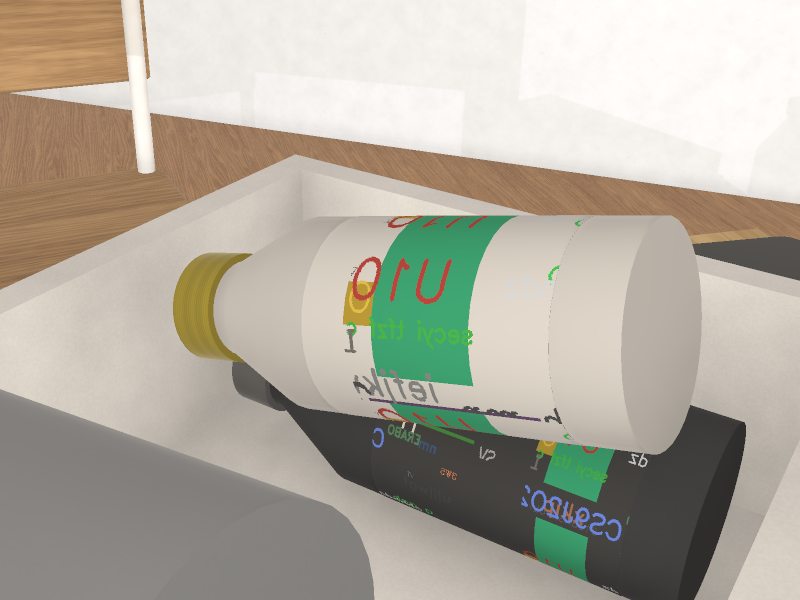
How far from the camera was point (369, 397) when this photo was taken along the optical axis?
0.229 meters

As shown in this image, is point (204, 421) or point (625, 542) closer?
point (625, 542)

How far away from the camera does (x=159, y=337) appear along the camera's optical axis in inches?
11.81

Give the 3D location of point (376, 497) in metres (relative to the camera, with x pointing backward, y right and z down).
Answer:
(-0.300, -0.007, 0.059)

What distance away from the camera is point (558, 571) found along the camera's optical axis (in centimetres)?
27.4

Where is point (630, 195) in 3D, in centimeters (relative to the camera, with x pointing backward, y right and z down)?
(-285.8, 66.0, -29.9)

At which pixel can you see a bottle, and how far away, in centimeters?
(466,322), 20.6 centimeters

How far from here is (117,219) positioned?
1.481 m

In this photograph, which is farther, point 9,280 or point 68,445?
point 9,280

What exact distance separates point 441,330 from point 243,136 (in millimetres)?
3099

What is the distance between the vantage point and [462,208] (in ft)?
1.028

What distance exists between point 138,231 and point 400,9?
2803 mm

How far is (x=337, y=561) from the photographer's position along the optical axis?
154 millimetres

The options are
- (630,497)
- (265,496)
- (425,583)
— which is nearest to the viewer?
(265,496)

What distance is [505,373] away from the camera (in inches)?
8.00

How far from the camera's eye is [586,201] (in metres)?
2.809

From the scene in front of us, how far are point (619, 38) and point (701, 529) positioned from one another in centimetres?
272.8

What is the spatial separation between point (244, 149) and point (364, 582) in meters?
3.031
